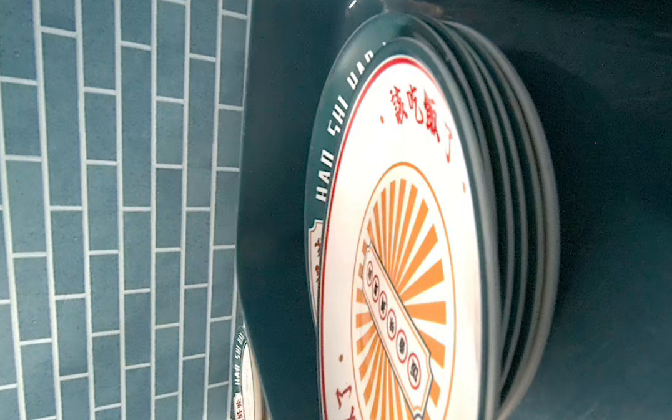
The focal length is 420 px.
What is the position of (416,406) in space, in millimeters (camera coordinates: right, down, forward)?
(30, 65, 146)

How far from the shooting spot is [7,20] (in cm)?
60.1

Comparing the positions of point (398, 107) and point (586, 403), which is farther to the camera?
point (398, 107)

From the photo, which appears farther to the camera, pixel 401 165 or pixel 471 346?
pixel 401 165

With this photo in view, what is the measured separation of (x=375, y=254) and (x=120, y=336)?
679mm

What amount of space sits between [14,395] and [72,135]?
37.2 centimetres

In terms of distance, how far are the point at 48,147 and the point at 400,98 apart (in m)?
0.63

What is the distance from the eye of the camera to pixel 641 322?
11.3 centimetres

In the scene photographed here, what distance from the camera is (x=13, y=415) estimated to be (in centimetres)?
72.5

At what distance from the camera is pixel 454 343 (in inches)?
4.61

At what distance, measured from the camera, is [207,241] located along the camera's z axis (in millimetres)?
754

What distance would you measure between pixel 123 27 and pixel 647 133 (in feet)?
2.22

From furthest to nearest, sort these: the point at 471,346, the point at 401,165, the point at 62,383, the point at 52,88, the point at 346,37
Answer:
the point at 62,383, the point at 52,88, the point at 346,37, the point at 401,165, the point at 471,346

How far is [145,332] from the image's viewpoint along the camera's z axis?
76.0 cm

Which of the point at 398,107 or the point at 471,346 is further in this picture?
the point at 398,107

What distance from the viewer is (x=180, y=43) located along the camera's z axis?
0.67 metres

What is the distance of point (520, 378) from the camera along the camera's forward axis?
0.13 m

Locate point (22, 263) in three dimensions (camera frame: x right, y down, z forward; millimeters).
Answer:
(-420, 69, 674)

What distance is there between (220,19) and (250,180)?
0.43 metres

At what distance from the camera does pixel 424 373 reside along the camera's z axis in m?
0.14

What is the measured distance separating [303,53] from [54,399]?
70.1 cm

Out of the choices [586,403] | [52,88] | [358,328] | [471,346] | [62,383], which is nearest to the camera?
[471,346]

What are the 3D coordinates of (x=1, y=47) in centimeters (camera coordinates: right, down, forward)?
(-39.6, -18.6, 60.6)
